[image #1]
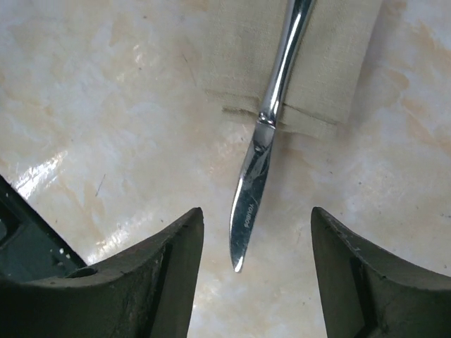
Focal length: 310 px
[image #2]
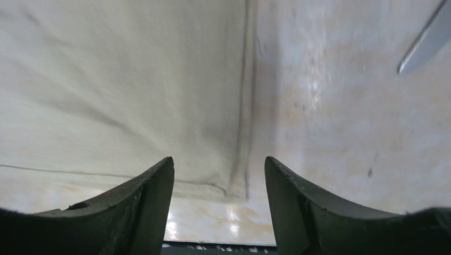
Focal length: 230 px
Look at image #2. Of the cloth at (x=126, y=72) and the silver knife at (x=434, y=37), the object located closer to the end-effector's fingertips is the cloth.
